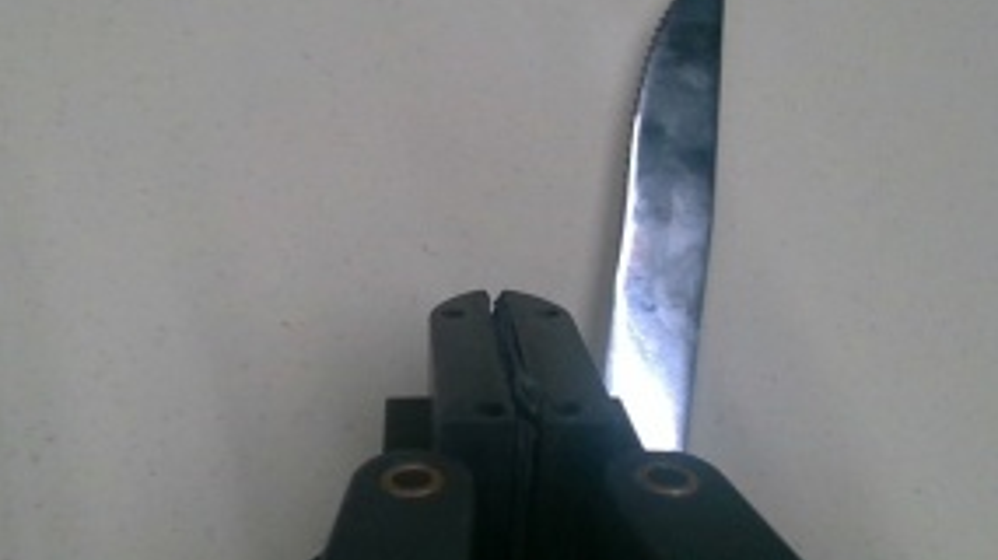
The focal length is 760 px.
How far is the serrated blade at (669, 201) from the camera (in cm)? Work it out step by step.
Real size ~ 1.5 cm
Opposite edges: (627, 197), (714, 207)
Size in pixels = sqrt((714 - 627)**2 + (207 - 197)**2) = 88 px
Depth = focal length * real size / size in pixels = 760 * 1.5 / 88 = 13.0 cm
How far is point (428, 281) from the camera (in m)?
0.119
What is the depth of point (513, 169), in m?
0.128
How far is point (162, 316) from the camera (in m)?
0.112
